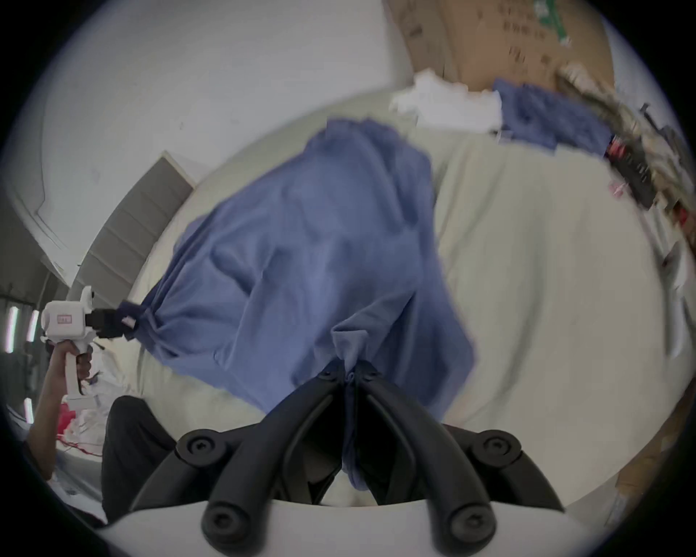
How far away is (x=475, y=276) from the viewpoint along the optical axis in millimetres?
142

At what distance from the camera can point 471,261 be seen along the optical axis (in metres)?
0.149

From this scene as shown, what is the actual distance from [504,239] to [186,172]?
1706 millimetres

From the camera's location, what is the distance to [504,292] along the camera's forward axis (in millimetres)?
127

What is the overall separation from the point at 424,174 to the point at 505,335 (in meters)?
0.183

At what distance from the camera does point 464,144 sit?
22.2cm

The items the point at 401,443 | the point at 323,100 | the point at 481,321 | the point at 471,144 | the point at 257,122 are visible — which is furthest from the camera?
the point at 257,122

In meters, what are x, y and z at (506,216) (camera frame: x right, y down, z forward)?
(0.150, -0.059, 0.151)

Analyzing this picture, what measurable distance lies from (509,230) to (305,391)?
0.198 metres

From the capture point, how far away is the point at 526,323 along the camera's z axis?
11.0 cm

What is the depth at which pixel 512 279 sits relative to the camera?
0.128m

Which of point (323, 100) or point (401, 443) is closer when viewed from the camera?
point (401, 443)

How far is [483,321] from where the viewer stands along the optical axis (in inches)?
4.96

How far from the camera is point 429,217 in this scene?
177 millimetres

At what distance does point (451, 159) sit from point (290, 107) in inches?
37.91

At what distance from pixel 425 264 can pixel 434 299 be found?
0.099ft

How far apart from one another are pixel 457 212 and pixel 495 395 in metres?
0.162

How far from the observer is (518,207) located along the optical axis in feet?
0.489

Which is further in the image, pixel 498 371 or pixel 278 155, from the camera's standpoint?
pixel 278 155

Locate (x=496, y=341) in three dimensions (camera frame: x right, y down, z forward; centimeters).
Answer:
(10.4, 4.4, 11.6)

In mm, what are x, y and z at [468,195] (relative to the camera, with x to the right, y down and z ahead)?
(126, -87, 179)

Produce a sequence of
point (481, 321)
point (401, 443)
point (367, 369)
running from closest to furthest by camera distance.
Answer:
point (401, 443) → point (367, 369) → point (481, 321)

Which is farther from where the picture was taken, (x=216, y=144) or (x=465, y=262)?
(x=216, y=144)
